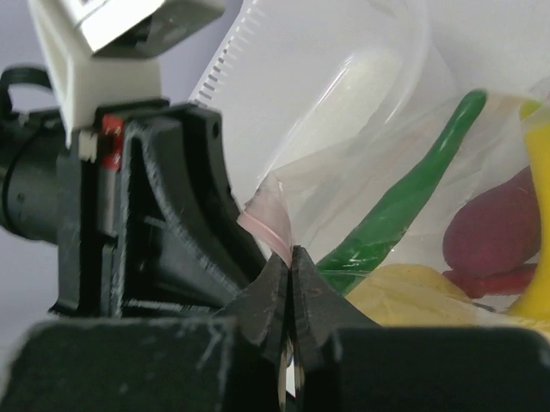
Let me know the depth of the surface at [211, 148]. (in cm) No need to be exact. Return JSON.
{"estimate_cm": 16}
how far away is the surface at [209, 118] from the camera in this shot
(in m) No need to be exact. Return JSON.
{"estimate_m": 0.16}
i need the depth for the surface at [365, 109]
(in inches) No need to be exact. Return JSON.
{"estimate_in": 18}
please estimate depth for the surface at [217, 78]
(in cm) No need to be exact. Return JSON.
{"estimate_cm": 47}
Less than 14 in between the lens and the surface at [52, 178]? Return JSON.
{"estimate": true}
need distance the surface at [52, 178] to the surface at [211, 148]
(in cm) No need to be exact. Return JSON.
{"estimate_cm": 6}
